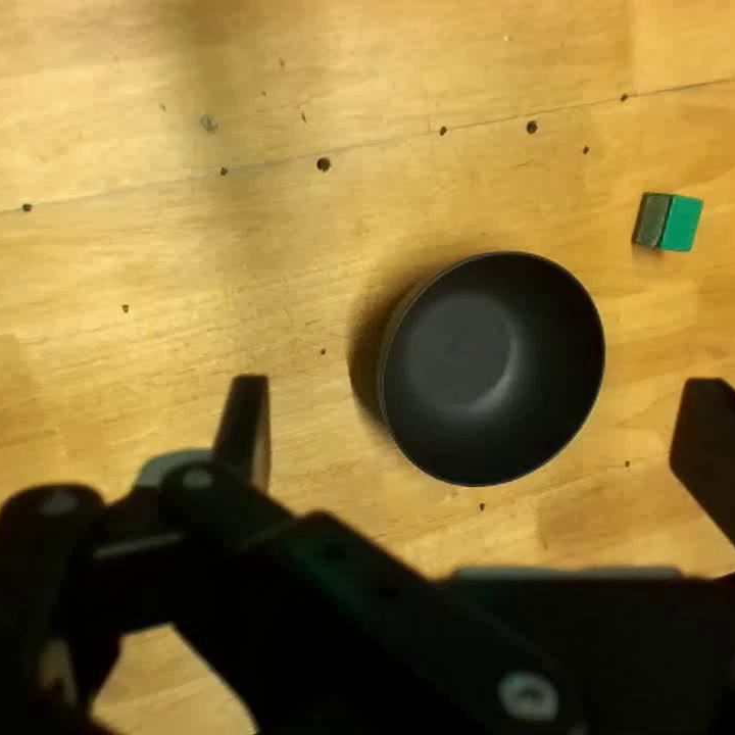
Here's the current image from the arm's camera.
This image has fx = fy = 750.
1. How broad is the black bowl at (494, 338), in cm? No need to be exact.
17 cm
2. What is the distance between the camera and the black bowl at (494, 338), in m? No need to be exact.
0.57 m
